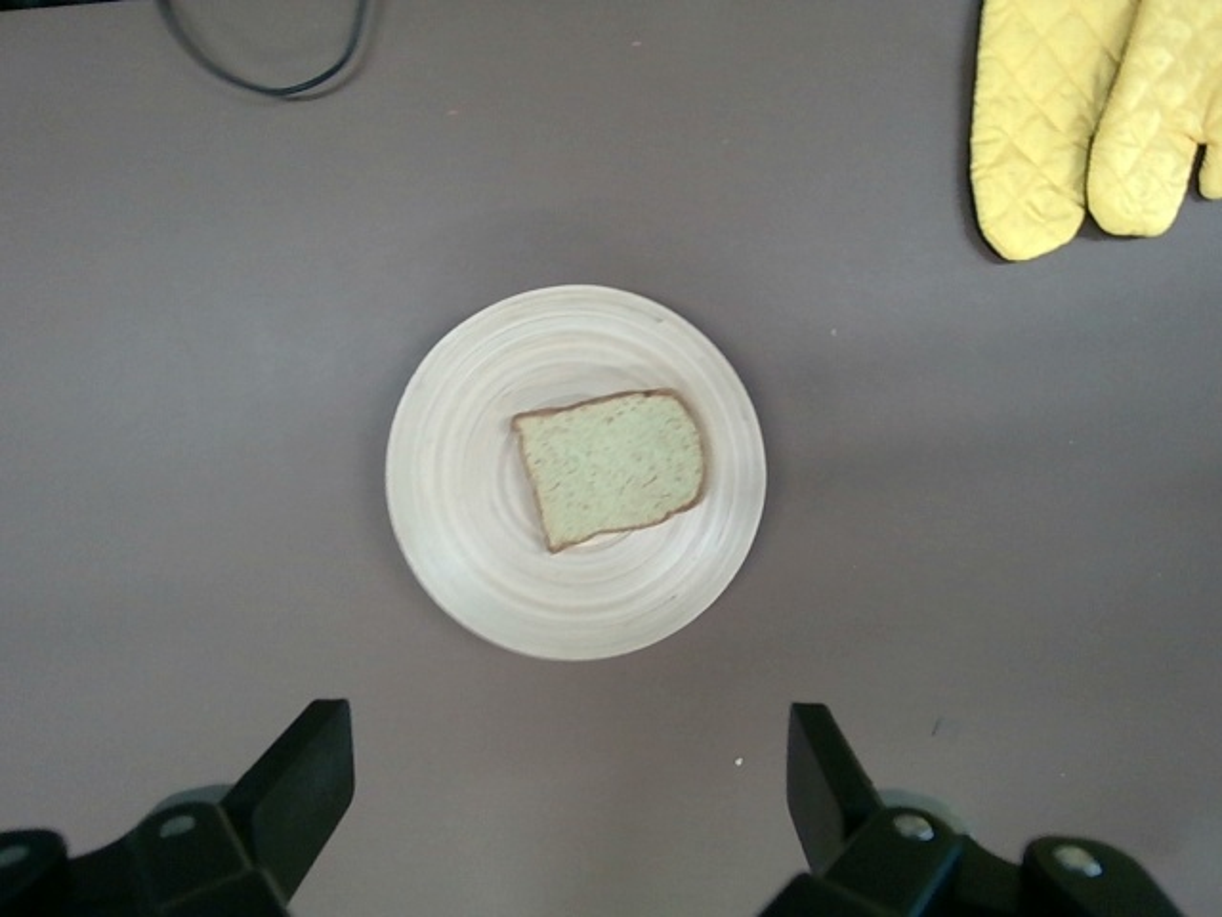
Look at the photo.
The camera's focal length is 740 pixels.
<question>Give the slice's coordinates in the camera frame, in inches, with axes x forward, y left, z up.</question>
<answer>[23.5, 0.0, 0.2]</answer>
